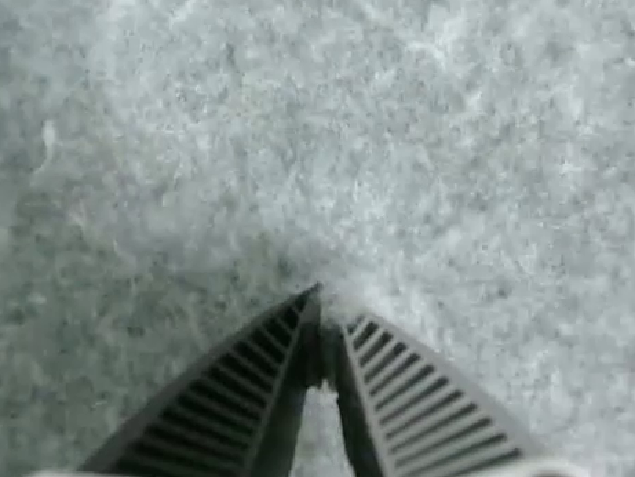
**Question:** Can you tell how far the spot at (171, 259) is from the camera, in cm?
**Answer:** 14.4 cm.

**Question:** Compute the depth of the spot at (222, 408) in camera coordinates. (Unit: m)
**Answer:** 0.097 m.

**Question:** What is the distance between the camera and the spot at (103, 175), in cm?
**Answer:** 14.6 cm.

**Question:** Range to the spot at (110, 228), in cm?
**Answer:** 14.5 cm.

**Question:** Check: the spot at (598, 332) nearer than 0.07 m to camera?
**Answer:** No.

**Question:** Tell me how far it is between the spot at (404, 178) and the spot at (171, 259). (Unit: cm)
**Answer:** 5.6 cm.

